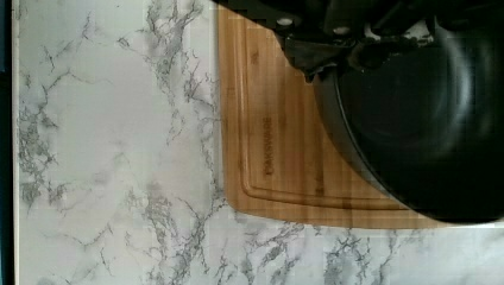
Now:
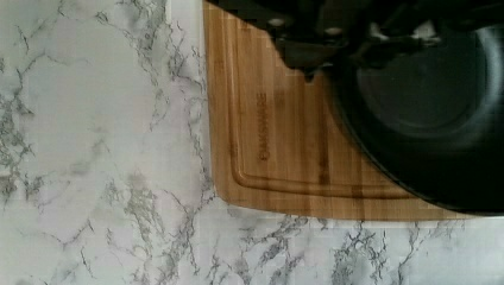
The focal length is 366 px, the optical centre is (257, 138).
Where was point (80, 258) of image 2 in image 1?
[99, 258]
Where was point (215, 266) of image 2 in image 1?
[223, 266]
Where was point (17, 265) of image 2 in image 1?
[39, 264]
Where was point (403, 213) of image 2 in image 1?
[385, 222]
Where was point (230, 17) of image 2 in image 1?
[241, 51]
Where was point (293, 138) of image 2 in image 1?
[294, 157]
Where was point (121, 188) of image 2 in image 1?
[140, 195]
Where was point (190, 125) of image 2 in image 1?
[203, 141]
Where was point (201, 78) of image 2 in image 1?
[213, 101]
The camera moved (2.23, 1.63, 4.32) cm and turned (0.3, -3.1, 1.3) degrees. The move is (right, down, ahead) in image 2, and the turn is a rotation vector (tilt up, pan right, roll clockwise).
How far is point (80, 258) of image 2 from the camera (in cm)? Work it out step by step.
Same point in image 1: (99, 258)
Lens distortion: small
Corrected for the turn = (99, 258) rotated by (-0.3, 3.1, -1.3) degrees = (124, 261)
Parallax in x = 124 − 80 = 44 px
Pixels from centre = 124 − 257 = -133 px
Depth = (focal length × move right − pixels from centre × move ahead) ÷ parallax = (366 × 2.23 − (-133) × 4.32) ÷ 44 = (816.18 − (-574.56)) ÷ 44 = 1390.74 ÷ 44 = 31.6 cm
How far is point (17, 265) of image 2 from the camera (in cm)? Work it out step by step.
Same point in image 1: (39, 264)
Lens distortion: small
Corrected for the turn = (39, 264) rotated by (-0.3, 3.1, -1.3) degrees = (67, 267)
Parallax in x = 67 − 17 = 50 px
Pixels from centre = 67 − 257 = -190 px
Depth = (focal length × move right − pixels from centre × move ahead) ÷ parallax = (366 × 2.23 − (-190) × 4.32) ÷ 50 = (816.18 − (-820.8)) ÷ 50 = 1636.98 ÷ 50 = 32.7 cm
